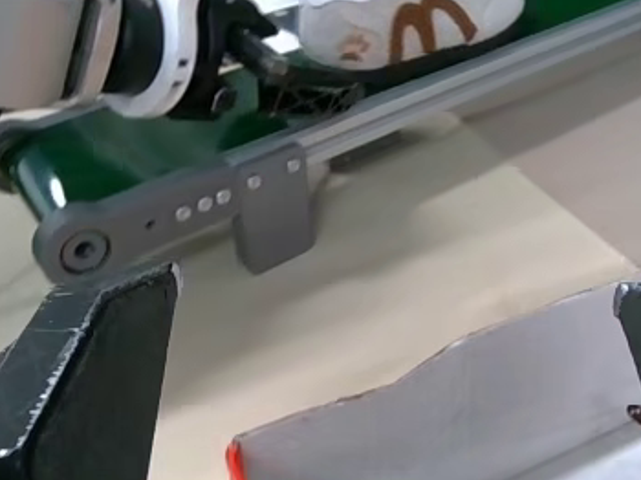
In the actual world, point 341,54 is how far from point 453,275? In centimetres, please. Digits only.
12.7
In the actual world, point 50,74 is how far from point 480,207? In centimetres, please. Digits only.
24.1
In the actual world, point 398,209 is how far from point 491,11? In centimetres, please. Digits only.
12.5
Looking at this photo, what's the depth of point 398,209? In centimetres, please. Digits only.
41.4
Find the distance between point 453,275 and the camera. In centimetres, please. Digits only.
36.6
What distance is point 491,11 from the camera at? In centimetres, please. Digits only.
41.2
